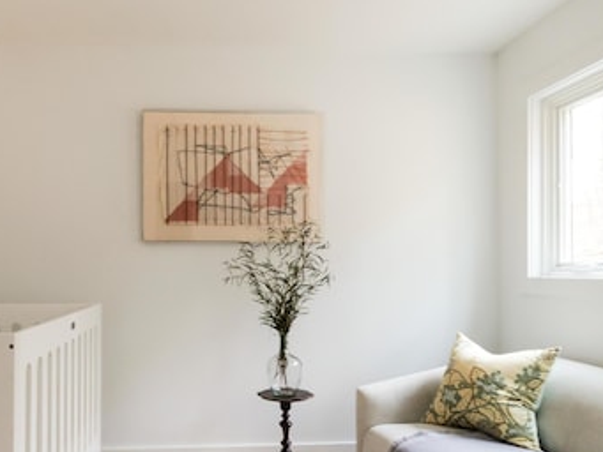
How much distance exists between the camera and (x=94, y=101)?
266cm

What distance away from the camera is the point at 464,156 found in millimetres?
2972

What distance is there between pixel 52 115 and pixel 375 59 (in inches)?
67.8

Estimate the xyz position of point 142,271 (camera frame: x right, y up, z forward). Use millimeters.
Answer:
(-825, -237, 2606)

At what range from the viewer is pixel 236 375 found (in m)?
2.62

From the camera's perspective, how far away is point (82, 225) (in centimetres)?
258

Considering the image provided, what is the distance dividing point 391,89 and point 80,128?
165 cm

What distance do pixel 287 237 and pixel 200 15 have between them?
1.13 metres

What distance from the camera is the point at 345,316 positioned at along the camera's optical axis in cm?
276

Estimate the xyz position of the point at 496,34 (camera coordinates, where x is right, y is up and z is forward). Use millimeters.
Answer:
(963, 947, 2829)

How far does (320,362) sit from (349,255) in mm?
593

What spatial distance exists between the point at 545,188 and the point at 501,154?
0.35 metres

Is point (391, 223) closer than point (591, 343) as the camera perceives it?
No

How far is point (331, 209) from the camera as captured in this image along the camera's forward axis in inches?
110

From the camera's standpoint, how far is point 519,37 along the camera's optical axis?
287 centimetres

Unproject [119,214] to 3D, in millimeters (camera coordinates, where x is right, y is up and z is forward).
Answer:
(-940, 54, 2615)

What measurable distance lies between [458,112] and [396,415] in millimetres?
1684

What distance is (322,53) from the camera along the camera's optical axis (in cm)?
288

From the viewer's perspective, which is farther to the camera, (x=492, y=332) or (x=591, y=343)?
(x=492, y=332)

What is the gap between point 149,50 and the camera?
273cm
